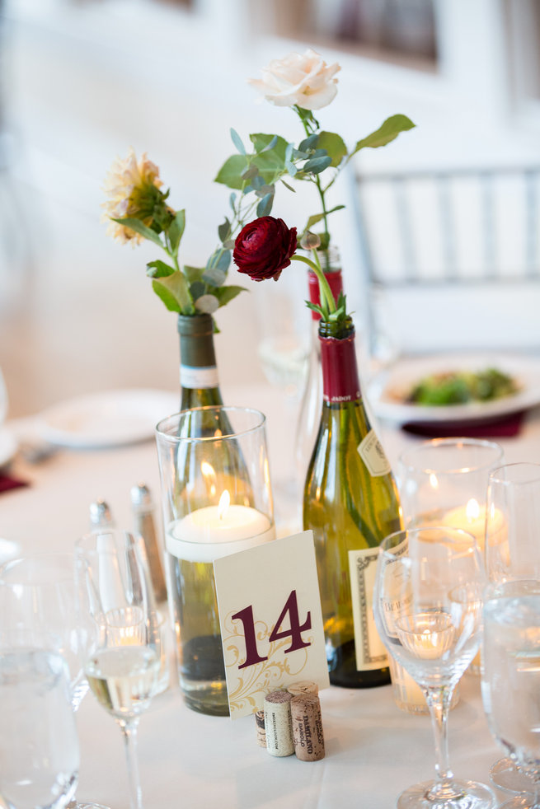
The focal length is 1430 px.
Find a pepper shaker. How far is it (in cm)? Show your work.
Position in the image: (148, 536)
Endpoints: (138, 484), (162, 600)
Apparent span = sqrt((162 - 138)^2 + (600 - 484)^2) = 118 px
Physical span: about 11.2 cm
Depth = focal length * physical span / apparent span = 1430 * 11.2 / 118 = 135.7 cm
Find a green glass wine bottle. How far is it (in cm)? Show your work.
Position in the image: (349, 514)
Endpoints: (340, 320), (356, 685)
Apparent span = sqrt((356 - 340)^2 + (685 - 320)^2) = 365 px
Physical span: about 30.8 cm
Depth = focal length * physical span / apparent span = 1430 * 30.8 / 365 = 120.7 cm
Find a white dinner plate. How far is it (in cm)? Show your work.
Position in the image: (107, 418)
Endpoints: (39, 430), (178, 405)
Apparent span = sqrt((178 - 39)^2 + (430 - 405)^2) = 141 px
Physical span: about 18.1 cm
Depth = focal length * physical span / apparent span = 1430 * 18.1 / 141 = 183.6 cm
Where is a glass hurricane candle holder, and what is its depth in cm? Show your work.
Position in the image: (208, 530)
Endpoints: (196, 710), (221, 406)
Apparent span = sqrt((221 - 196)^2 + (710 - 406)^2) = 305 px
Physical span: about 24.8 cm
Depth = focal length * physical span / apparent span = 1430 * 24.8 / 305 = 116.3 cm
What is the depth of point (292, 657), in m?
1.13
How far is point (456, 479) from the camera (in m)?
1.21
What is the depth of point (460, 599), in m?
1.02
